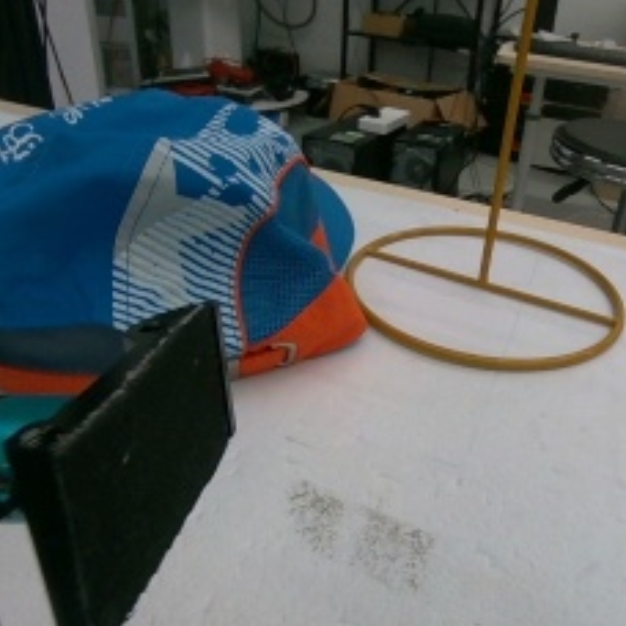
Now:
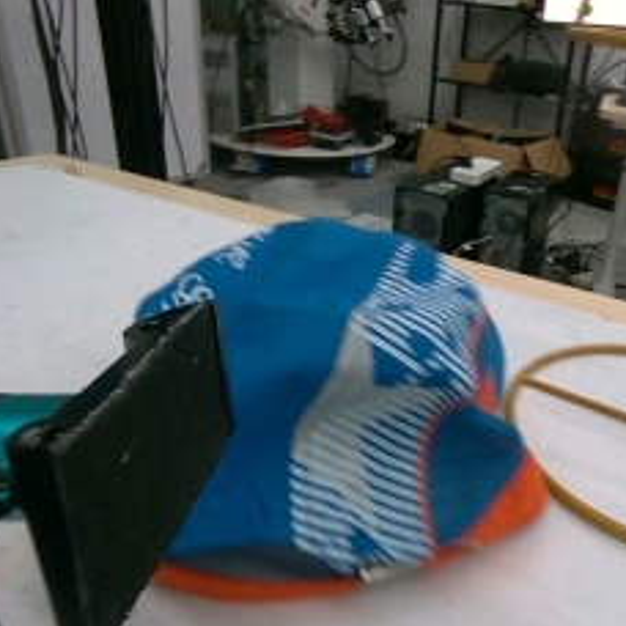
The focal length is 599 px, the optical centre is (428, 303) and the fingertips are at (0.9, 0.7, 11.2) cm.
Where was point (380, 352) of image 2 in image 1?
[183, 167]
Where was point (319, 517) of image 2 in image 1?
[138, 309]
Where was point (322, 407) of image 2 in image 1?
[135, 215]
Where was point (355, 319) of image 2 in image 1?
[163, 142]
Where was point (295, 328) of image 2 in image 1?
[106, 149]
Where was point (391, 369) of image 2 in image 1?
[192, 181]
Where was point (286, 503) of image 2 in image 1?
[109, 299]
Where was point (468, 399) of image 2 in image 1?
[269, 215]
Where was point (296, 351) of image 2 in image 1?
[104, 162]
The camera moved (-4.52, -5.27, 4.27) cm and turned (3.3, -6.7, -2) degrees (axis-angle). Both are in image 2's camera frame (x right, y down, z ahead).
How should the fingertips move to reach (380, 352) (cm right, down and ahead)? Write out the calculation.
In image 1: (183, 167)
Lens distortion: small
Without the rotation = (183, 167) rotated by (-3.3, 6.7, 2) degrees = (268, 201)
Shift in y = 201 - 352 = -151 px
Pixels from centre = 201 - 303 = -102 px
Depth = (focal length × move down - pixels from centre × move ahead) / shift = (599 × (-5.27) - (-102) × 4.27) / (-151) = (-3156.73 - (-435.54)) / (-151) = -2721.19 / (-151) = 18.0 cm
Right of the camera = (x - centre x) × depth / focal length = (380 - 428) × 18.0 / 599 = -1.4 cm
Down from the camera = (y - centre y) × depth / focal length = (352 - 303) × 18.0 / 599 = 1.5 cm
From the fingertips = (right, down, depth) - fingertips = (-1.4, 1.5, 18.0) - (0.9, 0.7, 11.2) = (-2.3, 0.8, 6.8) cm
Between the fingers? no
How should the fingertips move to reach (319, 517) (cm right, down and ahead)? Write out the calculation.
In image 1: (138, 309)
Lens distortion: small
Without the rotation = (138, 309) rotated by (-3.3, 6.7, 2) degrees = (219, 334)
Shift in y = 334 - 517 = -183 px
Pixels from centre = 334 - 303 = 31 px
Depth = (focal length × move down - pixels from centre × move ahead) / shift = (599 × (-5.27) - 31 × 4.27) / (-183) = (-3156.73 - 132.37) / (-183) = -3289.1 / (-183) = 18.0 cm
Right of the camera = (x - centre x) × depth / focal length = (319 - 428) × 18.0 / 599 = -3.3 cm
Down from the camera = (y - centre y) × depth / focal length = (517 - 303) × 18.0 / 599 = 6.4 cm
From the fingertips = (right, down, depth) - fingertips = (-3.3, 6.4, 18.0) - (0.9, 0.7, 11.2) = (-4.2, 5.7, 6.8) cm
Between the fingers? no
